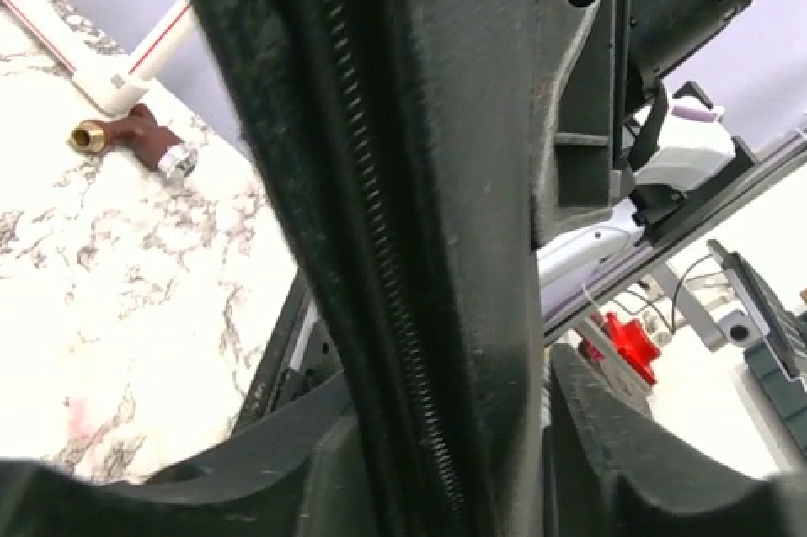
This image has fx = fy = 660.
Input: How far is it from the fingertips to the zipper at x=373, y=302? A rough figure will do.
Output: 7 cm
